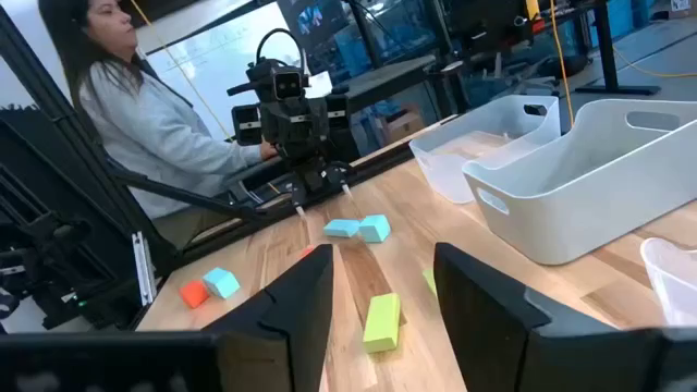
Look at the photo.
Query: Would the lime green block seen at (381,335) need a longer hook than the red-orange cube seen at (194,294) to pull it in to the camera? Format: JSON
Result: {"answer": "no"}
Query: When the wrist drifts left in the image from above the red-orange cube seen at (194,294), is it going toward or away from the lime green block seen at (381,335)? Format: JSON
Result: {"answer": "away from"}
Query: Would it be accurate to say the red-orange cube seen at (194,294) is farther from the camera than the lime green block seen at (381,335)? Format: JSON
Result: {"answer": "yes"}
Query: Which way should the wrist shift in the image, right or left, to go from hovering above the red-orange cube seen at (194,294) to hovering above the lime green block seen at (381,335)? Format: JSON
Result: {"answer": "right"}
